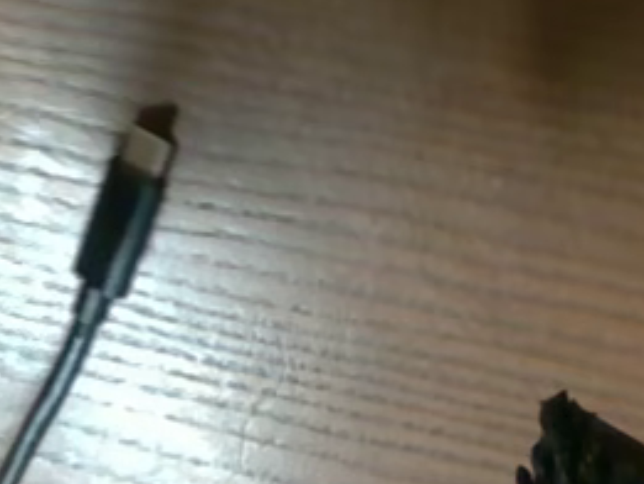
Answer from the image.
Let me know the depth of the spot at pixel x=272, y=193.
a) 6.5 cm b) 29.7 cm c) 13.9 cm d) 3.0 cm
c)

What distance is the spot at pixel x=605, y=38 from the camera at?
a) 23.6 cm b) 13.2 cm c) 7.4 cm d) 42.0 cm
b)

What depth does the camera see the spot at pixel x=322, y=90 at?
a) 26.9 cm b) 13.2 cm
b)

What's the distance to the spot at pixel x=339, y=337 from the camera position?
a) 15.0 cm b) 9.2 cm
a)

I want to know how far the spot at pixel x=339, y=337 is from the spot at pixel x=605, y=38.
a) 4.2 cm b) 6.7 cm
b)

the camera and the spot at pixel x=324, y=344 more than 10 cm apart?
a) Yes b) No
a)

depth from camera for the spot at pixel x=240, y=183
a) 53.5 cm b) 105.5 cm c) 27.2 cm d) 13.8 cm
d)

